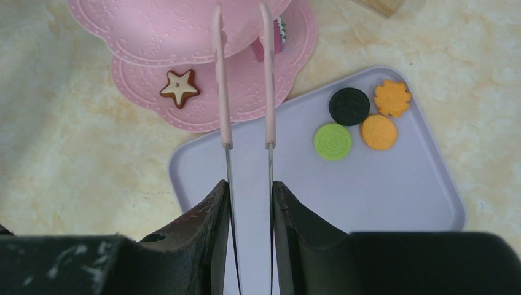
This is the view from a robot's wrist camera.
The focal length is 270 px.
To grasp the orange leaf at pixel (392, 97), the gripper must open about 4.0 centimeters.
The span of the green round at pixel (332, 141) from edge to edge is 4.5 centimeters.
The breadth of the orange round at pixel (378, 132) is about 4.3 centimeters.
Measured across, the black round at pixel (349, 106) comes to 4.7 centimeters.
In camera coordinates, the brown star at pixel (179, 86) has a depth of 32.2 centimeters.
Measured point to point, the tray at pixel (368, 196) and the green round at pixel (332, 141) are 7.9 centimeters apart.
Judging by eye, the black round at pixel (349, 106) is 31.2 centimeters from the camera.
